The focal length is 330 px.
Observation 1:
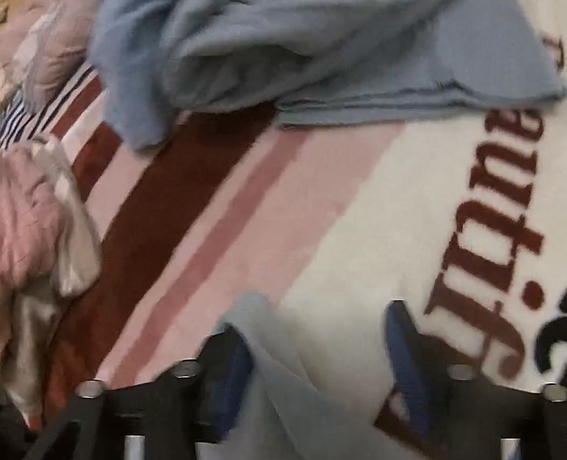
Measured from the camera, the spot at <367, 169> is 6.7 inches away.
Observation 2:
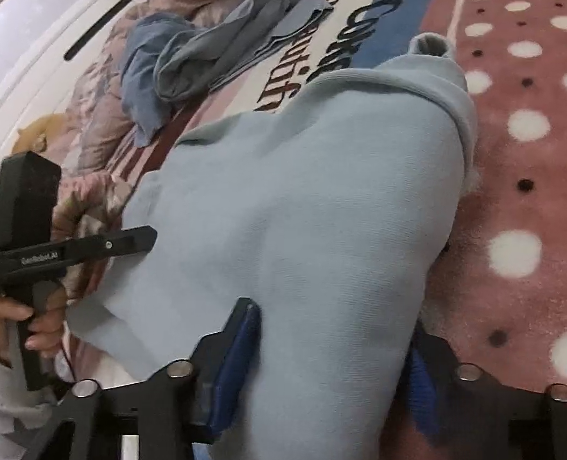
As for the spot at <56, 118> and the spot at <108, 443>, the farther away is the spot at <56, 118>.
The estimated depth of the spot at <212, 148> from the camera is 10.5 inches.
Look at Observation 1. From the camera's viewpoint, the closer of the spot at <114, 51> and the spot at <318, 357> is the spot at <318, 357>.
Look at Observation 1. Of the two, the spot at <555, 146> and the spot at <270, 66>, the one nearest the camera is the spot at <555, 146>.
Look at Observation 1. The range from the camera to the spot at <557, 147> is 5.2 inches.
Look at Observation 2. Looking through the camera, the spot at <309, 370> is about 3.2 inches away.
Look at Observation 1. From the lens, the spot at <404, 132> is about 6.6 inches away.
